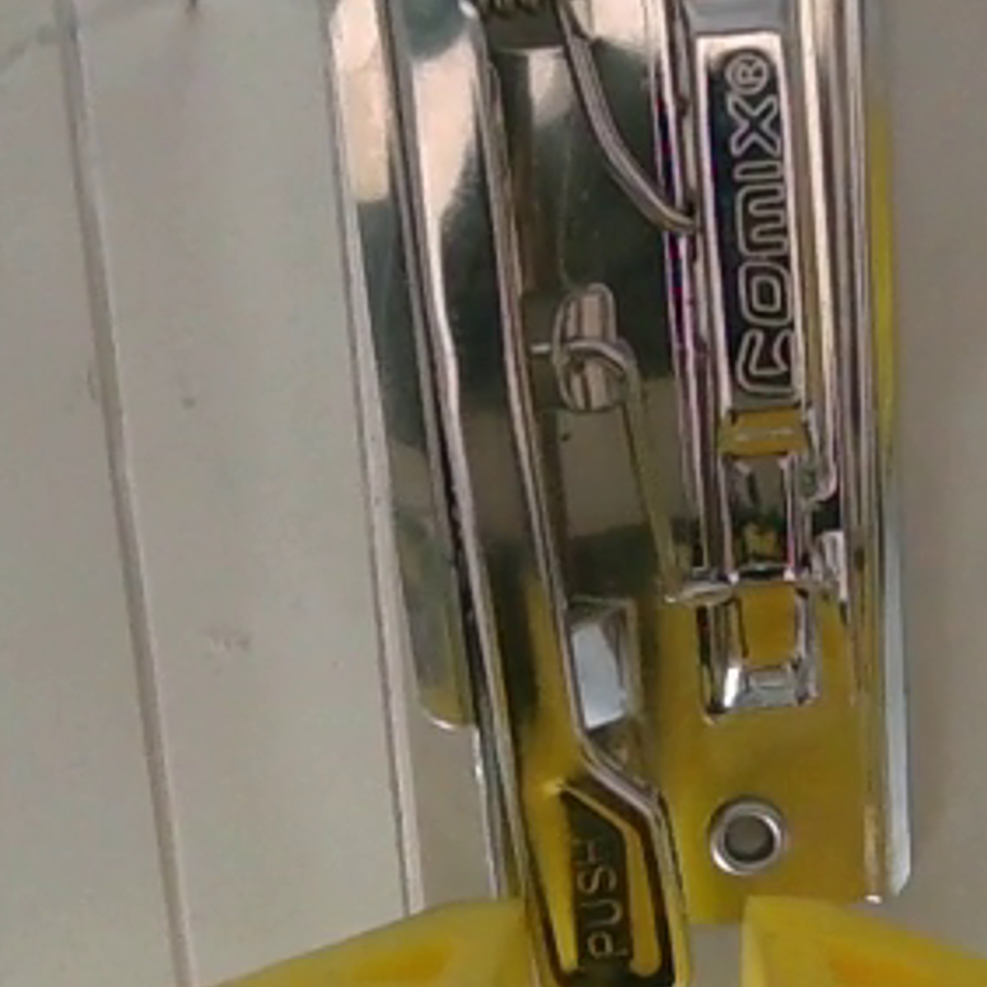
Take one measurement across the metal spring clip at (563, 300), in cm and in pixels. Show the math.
Actual size ≈ 3.4 cm
Endpoints: (360, 309), (881, 286)
Apparent size = √((881 − 360)² + (309 − 286)²) = 522 px
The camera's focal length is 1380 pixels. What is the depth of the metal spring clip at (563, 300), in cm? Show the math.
Distance from the camera = focal length × actual size / apparent size = 1380 × 3.4 / 522 = 9.0 cm
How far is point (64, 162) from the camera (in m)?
0.097
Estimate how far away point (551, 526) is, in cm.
9.1
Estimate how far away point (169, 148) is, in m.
0.097
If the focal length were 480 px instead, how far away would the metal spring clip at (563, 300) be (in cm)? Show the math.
Distance from the camera = focal length × actual size / apparent size = 480 × 3.4 / 522 = 3.1 cm
